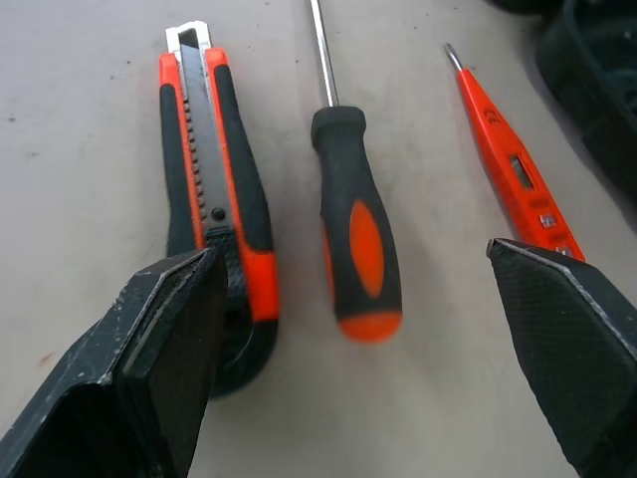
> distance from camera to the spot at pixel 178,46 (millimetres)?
165mm.
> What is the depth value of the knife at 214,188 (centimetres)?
14.0cm.
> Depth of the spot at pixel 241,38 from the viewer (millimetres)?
172mm.
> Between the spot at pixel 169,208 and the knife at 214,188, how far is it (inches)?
0.8in.
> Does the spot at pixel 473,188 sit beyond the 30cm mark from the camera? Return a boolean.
False
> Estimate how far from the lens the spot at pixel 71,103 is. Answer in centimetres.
15.6cm.
